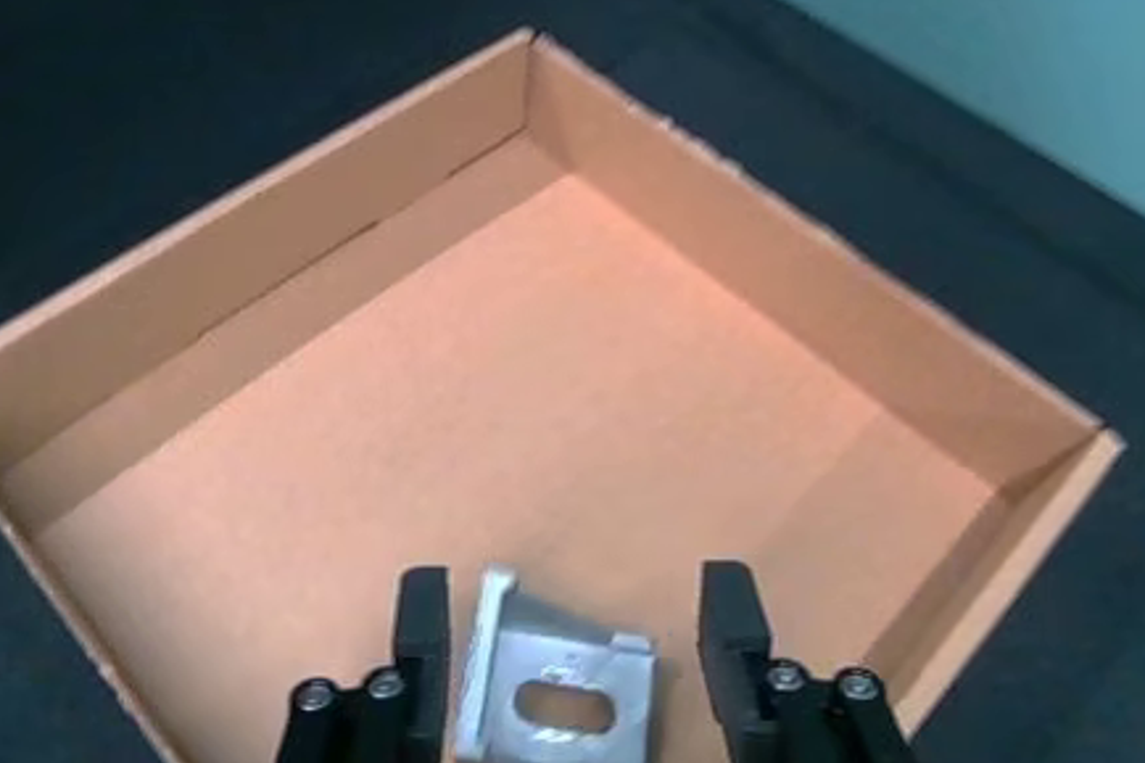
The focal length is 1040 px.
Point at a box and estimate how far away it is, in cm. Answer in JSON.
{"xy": [513, 328], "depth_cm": 30.2}
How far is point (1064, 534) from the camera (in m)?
0.27
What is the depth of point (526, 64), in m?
0.33
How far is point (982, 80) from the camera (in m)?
0.67
